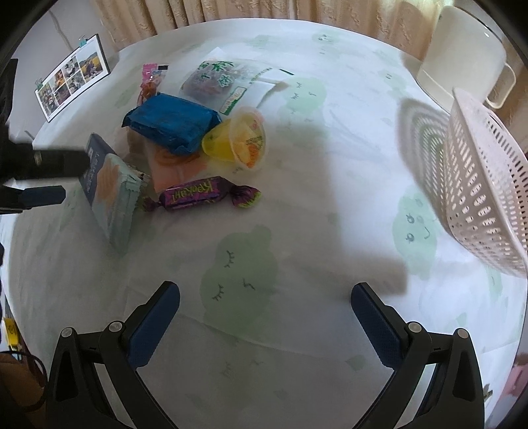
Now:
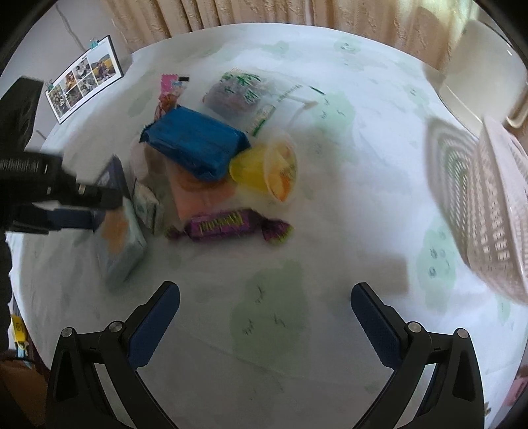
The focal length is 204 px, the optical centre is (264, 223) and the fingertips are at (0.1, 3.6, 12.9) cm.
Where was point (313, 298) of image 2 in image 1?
[282, 261]
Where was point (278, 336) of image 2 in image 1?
[248, 301]
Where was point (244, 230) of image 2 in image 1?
[213, 196]
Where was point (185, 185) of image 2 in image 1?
[161, 161]
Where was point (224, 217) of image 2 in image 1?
[195, 185]
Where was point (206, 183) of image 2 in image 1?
[180, 157]
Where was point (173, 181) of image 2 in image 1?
[151, 158]
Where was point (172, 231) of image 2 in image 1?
[148, 202]
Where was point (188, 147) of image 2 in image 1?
[165, 125]
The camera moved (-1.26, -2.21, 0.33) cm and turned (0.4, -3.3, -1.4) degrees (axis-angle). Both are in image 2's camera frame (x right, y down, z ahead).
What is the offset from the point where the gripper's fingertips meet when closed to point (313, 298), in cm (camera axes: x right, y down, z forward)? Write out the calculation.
In image 1: (282, 261)
Lens distortion: too large to triangulate
Depth by eye ~ 11.7 cm
Right of the camera ~ 3.0 cm
Down from the camera ~ 4.6 cm
From the fingertips = (right, down, depth) - fingertips = (3.0, 4.6, 11.7) - (0.1, 3.6, 12.9) = (2.9, 1.0, -1.2) cm
Between the fingers? maybe
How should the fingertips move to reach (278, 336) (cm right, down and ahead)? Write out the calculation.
In image 1: (248, 301)
Lens distortion: too large to triangulate
Depth by eye ~ 11.1 cm
Right of the camera ~ 0.8 cm
Down from the camera ~ 6.9 cm
From the fingertips = (right, down, depth) - fingertips = (0.8, 6.9, 11.1) - (0.1, 3.6, 12.9) = (0.7, 3.3, -1.8) cm
Between the fingers? no
